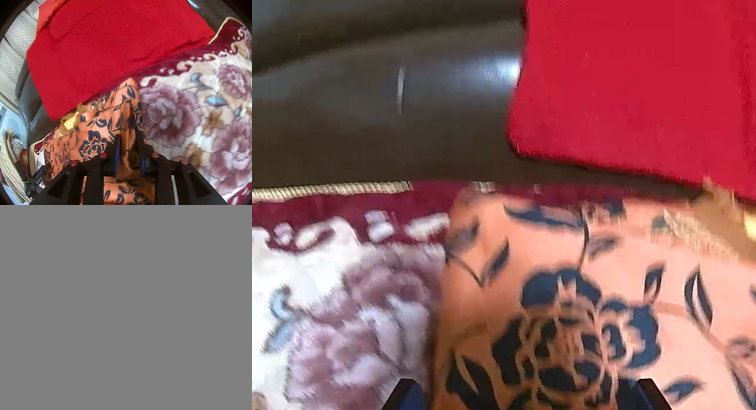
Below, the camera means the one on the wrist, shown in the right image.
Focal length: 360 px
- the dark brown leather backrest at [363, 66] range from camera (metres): 0.344
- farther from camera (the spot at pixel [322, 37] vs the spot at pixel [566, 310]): spot at pixel [322, 37]
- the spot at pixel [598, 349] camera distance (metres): 0.126
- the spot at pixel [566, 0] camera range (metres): 0.302
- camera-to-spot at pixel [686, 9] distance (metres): 0.285
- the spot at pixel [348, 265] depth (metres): 0.223
